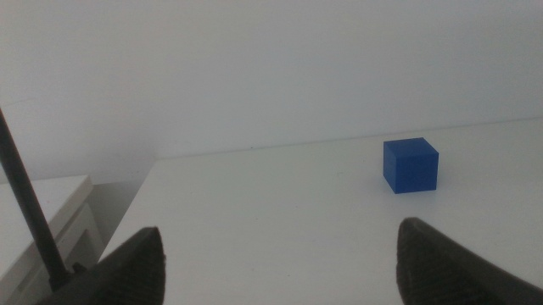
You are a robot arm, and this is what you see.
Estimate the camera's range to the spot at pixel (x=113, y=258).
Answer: 94mm
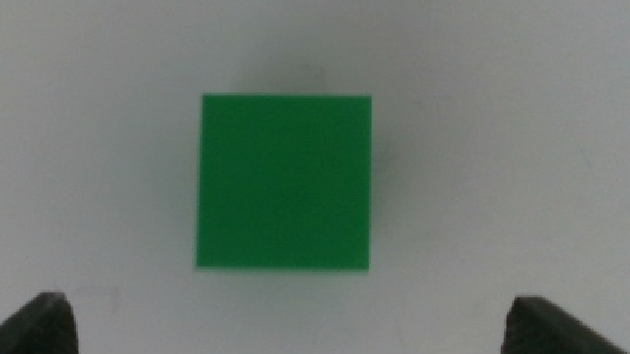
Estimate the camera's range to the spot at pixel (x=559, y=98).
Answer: 259mm
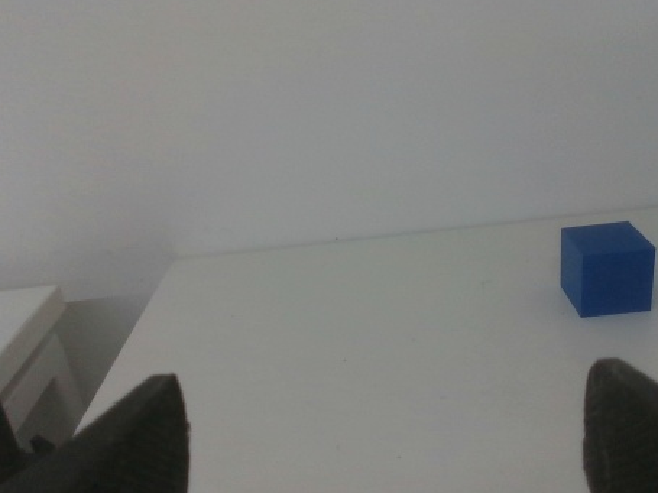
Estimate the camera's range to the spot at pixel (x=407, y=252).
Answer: 615mm
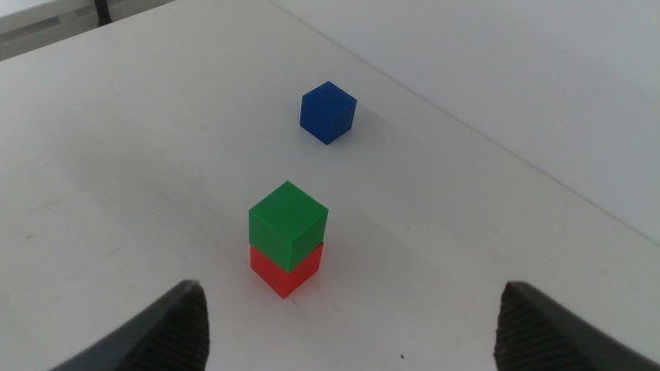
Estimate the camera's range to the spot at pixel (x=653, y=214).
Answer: 582mm
